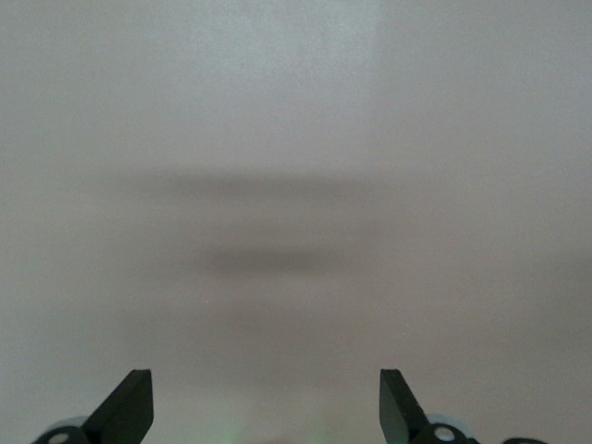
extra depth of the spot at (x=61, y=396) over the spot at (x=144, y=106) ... 117 millimetres
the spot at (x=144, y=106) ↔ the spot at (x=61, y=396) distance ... 452 millimetres
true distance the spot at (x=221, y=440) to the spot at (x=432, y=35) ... 653 millimetres
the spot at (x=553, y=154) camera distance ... 498 millimetres
